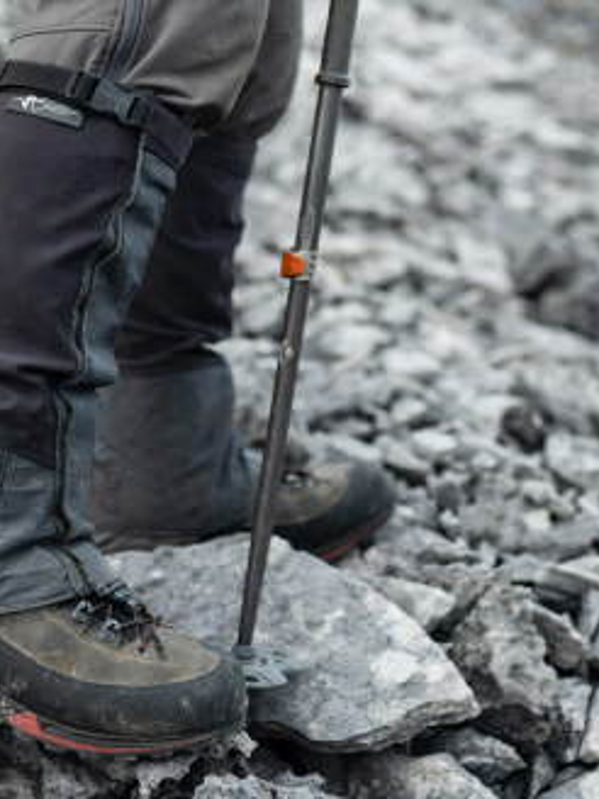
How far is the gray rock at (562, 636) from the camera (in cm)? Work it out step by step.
Edge pixels: (529, 603), (585, 665)
True size ≈ 21.5 cm
Apparent size = √((585 − 529)² + (665 − 603)²) = 84 px
Focal length ≈ 920 px
Depth = focal length × true size / apparent size = 920 × 21.5 / 84 = 235.5 cm
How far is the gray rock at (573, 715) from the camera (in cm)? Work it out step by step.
Edge pixels: (577, 677), (563, 763)
True size ≈ 20.9 cm
Apparent size = √((577 − 563)² + (763 − 677)²) = 87 px
Depth = focal length × true size / apparent size = 920 × 20.9 / 87 = 221.0 cm
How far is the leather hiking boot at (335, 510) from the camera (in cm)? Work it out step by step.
Edge pixels: (274, 506), (394, 506)
True size ≈ 34.2 cm
Apparent size = 394 − 274 = 120 px
Depth = focal length × true size / apparent size = 920 × 34.2 / 120 = 262.2 cm
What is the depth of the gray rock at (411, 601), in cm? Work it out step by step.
Edge pixels: (372, 577), (436, 630)
True size ≈ 21.0 cm
Apparent size = √((436 − 372)² + (630 − 577)²) = 83 px
Depth = focal length × true size / apparent size = 920 × 21.0 / 83 = 232.8 cm
